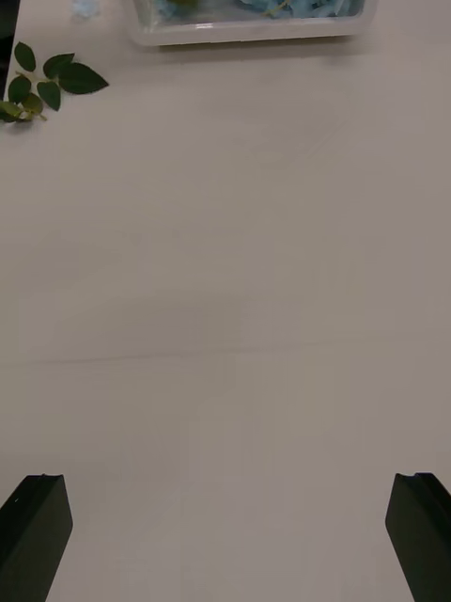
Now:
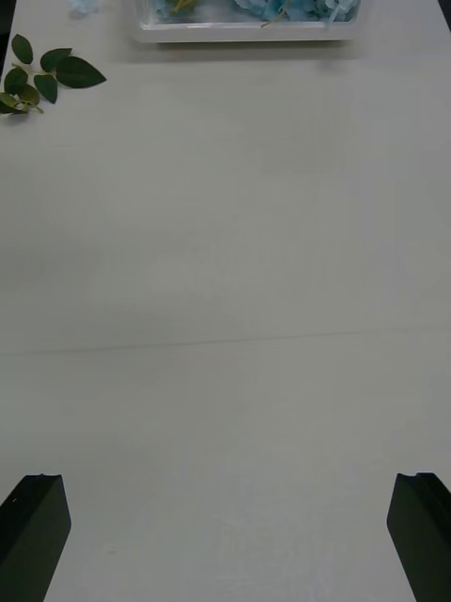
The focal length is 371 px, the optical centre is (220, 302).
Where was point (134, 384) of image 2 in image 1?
[140, 396]
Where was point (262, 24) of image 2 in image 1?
[266, 22]
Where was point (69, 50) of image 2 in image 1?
[72, 55]
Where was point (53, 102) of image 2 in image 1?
[56, 109]
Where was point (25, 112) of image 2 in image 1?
[29, 120]
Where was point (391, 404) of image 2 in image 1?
[399, 416]
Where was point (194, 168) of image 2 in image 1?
[198, 174]
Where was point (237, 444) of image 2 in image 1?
[243, 456]
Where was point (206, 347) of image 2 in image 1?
[211, 358]
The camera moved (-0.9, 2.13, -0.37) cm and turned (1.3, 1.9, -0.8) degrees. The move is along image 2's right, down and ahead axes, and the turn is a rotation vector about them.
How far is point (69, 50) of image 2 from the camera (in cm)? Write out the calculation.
Match in image 1: (72, 55)
Lens distortion: small
Without the rotation = (72, 55) rotated by (-1.3, -1.9, 0.8) degrees = (63, 62)
Shift in y = 62 - 50 = 12 px
Pixels from centre = 62 - 302 = -240 px
Depth = (focal length * move down - pixels from centre * move ahead) / shift = (371 * 2.13 - (-240) * (-0.37)) / 12 = (790.23 - 88.8) / 12 = 701.43 / 12 = 58.5 cm
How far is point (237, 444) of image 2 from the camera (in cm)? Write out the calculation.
Match in image 1: (243, 456)
Lens distortion: small
Without the rotation = (243, 456) rotated by (-1.3, -1.9, 0.8) degrees = (229, 466)
Shift in y = 466 - 444 = 22 px
Pixels from centre = 466 - 302 = 164 px
Depth = (focal length * move down - pixels from centre * move ahead) / shift = (371 * 2.13 - 164 * (-0.37)) / 22 = (790.23 - (-60.68)) / 22 = 850.91 / 22 = 38.7 cm
